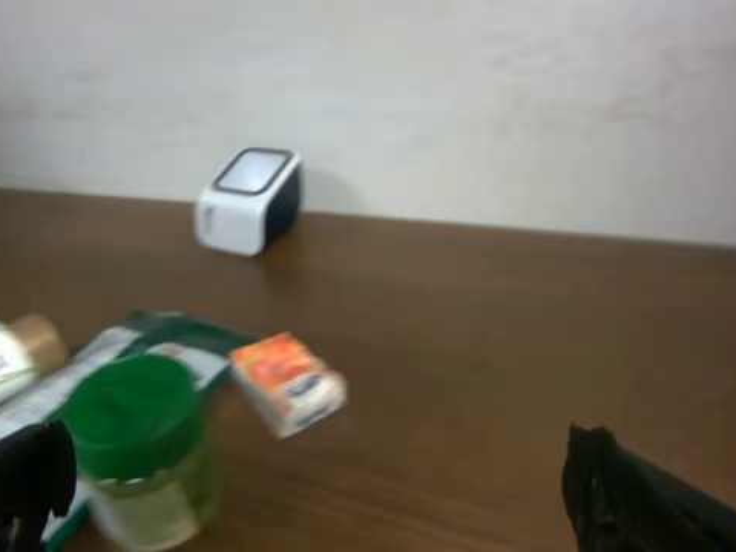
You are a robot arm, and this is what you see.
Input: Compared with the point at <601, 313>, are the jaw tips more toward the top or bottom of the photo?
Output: bottom
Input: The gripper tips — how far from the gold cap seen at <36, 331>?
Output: ~13.4 in
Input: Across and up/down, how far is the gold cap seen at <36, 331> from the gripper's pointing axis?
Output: 8.0 in left, 4.8 in down
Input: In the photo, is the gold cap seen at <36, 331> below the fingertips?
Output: no
